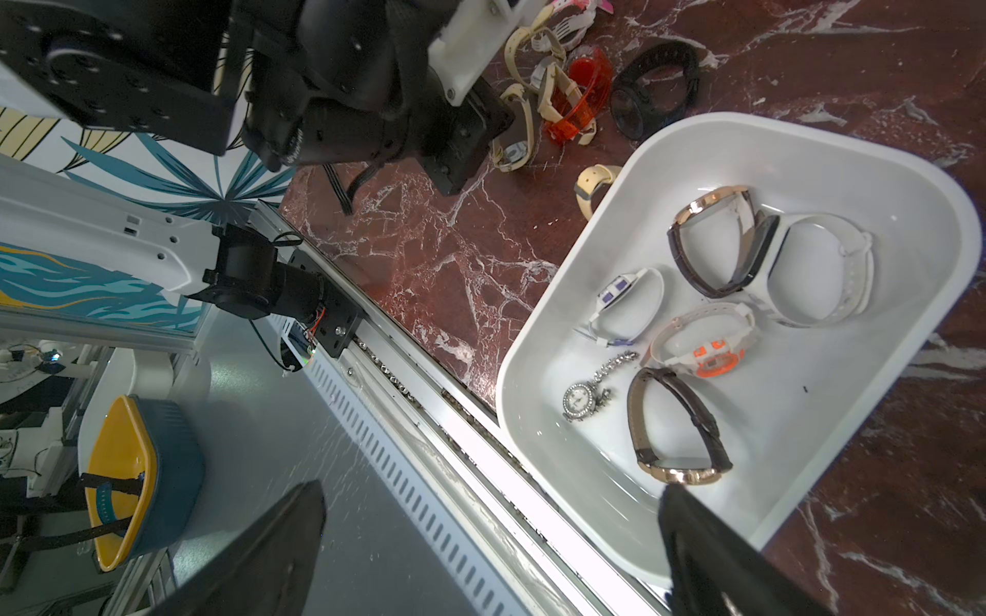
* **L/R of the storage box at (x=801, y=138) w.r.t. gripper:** Right
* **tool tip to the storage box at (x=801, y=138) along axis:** 14.7 centimeters
